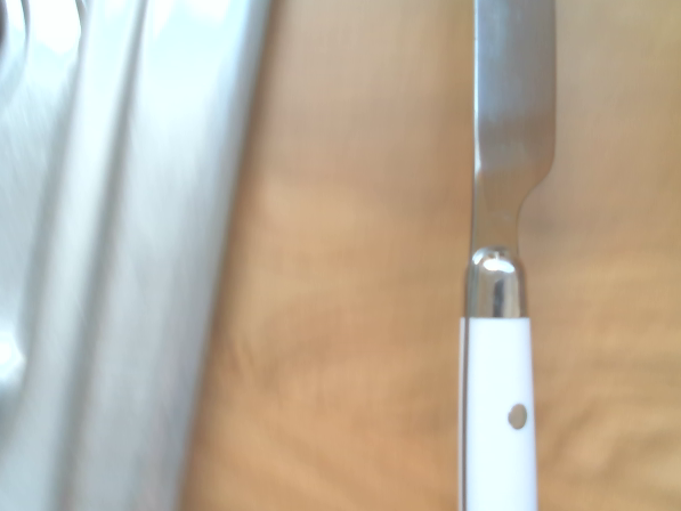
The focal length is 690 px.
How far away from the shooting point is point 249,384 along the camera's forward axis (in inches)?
6.95

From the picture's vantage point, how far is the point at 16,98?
1.231 feet

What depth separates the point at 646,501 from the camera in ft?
0.565

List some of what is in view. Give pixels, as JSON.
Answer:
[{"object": "knife", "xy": [497, 408]}]

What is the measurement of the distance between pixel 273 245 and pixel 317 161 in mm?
24

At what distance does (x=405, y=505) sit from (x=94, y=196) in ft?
0.353

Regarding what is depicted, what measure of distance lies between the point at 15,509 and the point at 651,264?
0.166 m

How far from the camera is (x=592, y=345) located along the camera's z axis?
17.4 centimetres

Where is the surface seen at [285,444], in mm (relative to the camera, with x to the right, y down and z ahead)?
(-14, 48, 176)

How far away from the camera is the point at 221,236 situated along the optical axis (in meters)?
0.172

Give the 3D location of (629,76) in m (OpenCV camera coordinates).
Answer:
(0.073, -0.045, 0.176)

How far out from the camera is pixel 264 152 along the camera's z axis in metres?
0.177

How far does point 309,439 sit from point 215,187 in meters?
0.068

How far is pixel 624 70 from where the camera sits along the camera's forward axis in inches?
6.95

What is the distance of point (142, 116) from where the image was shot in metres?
0.166
